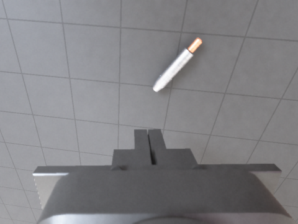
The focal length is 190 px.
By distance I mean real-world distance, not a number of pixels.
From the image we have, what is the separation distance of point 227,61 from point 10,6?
17.5 cm

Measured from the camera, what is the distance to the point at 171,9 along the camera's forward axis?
140 mm

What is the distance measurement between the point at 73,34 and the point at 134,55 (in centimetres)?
5.1

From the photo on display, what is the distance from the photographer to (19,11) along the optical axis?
5.58 inches

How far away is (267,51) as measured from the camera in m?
0.15

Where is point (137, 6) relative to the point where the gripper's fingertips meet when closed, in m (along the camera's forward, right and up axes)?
(0.006, -0.007, 0.092)

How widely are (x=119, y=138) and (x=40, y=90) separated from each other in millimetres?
93

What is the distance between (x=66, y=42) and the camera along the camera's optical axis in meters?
0.15

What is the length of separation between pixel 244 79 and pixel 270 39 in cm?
3.3

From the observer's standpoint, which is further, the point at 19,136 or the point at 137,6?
the point at 19,136

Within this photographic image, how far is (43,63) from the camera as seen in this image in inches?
6.44

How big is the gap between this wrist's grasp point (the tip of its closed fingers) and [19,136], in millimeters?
169

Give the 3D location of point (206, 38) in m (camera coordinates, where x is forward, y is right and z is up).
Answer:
(0.150, 0.043, 0.055)

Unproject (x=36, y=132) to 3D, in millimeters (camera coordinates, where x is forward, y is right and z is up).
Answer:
(206, -127, -23)

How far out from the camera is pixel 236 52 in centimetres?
15.5

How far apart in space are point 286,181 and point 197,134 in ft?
0.39

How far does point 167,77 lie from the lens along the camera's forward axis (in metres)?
0.16

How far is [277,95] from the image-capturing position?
0.568 feet

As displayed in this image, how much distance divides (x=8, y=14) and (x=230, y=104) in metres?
0.20

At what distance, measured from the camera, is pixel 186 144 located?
8.11 inches

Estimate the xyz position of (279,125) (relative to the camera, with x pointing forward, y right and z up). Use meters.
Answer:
(0.189, 0.118, -0.013)
